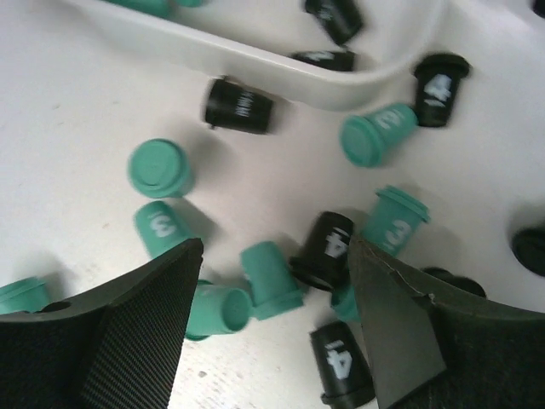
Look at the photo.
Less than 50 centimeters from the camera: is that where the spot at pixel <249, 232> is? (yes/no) Yes.
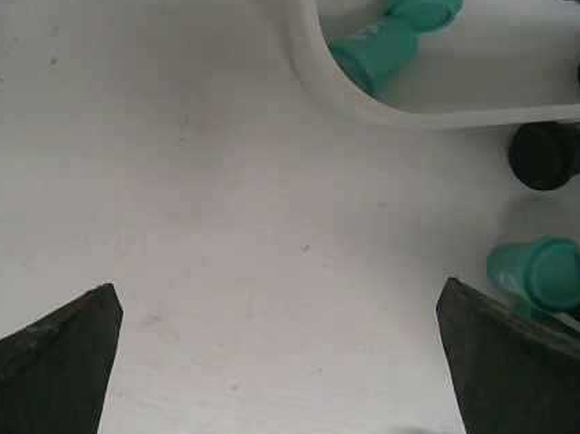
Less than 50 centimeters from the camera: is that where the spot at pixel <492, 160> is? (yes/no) Yes.
